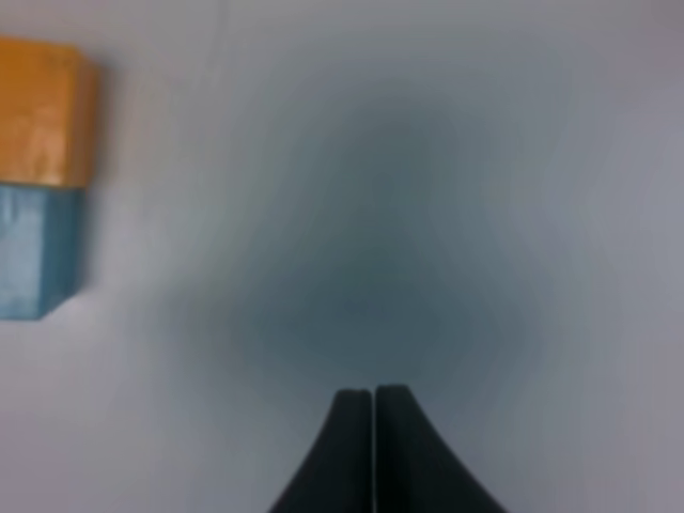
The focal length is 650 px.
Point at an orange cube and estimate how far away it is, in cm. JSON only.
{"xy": [42, 112], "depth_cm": 18.8}
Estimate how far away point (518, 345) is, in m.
0.256
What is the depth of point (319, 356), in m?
0.243
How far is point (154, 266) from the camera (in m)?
0.232
